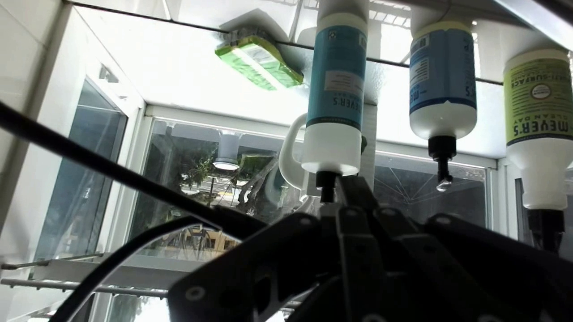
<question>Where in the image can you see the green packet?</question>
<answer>(259, 62)</answer>
